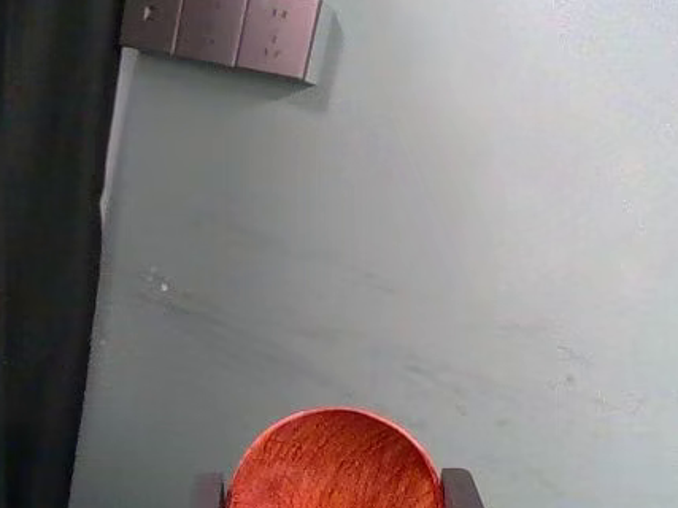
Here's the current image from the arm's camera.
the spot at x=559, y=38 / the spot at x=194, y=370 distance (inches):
22.5
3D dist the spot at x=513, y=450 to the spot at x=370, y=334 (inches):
7.6
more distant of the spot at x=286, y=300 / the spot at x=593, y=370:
spot at x=286, y=300
